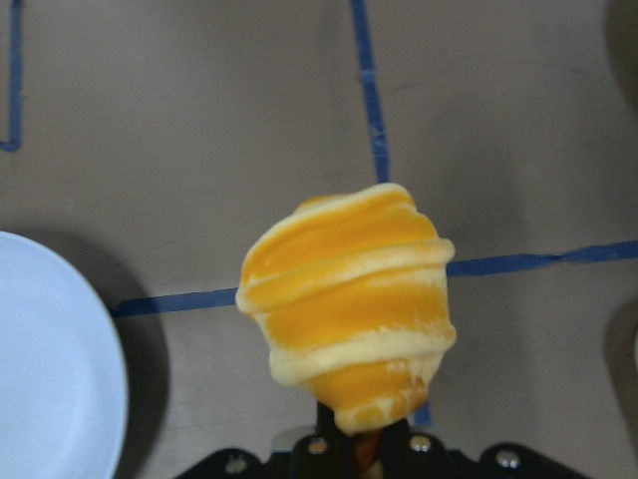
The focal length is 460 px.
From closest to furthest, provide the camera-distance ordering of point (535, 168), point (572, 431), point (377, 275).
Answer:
point (377, 275)
point (572, 431)
point (535, 168)

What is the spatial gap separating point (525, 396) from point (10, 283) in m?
0.317

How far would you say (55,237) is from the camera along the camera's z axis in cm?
30.0

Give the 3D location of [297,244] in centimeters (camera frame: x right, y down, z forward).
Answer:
(-0.7, 0.2, 13.0)

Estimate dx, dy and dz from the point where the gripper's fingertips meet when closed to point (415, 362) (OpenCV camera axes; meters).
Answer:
(0.013, -0.025, -0.036)

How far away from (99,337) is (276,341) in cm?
18.9

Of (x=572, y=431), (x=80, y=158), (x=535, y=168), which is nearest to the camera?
(x=572, y=431)

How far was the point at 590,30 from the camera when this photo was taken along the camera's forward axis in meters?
0.292

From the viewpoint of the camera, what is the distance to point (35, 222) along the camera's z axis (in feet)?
0.994

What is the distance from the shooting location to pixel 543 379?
0.856 feet

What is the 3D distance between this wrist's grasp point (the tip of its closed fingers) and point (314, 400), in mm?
115

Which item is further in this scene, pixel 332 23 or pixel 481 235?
pixel 332 23

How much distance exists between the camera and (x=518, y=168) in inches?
11.09

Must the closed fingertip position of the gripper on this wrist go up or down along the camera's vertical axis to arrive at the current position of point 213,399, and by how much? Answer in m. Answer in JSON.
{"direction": "down", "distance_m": 0.037}

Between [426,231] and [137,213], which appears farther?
[137,213]

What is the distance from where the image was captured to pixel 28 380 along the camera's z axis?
11.16 inches

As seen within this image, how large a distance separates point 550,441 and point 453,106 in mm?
203

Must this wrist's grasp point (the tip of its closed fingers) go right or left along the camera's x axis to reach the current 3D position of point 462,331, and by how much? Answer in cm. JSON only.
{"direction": "right", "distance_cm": 7.0}

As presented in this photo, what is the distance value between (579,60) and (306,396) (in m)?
0.267

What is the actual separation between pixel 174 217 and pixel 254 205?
0.170ft

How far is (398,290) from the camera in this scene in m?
0.125

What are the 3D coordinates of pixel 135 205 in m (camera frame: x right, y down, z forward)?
(-0.120, -0.022, 0.298)

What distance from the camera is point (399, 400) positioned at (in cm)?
12.2

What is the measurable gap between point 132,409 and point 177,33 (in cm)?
24.6

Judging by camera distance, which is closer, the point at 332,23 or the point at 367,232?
the point at 367,232

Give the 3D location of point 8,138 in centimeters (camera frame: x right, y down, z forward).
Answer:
(-21.3, -6.9, 31.4)

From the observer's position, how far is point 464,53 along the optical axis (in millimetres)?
296
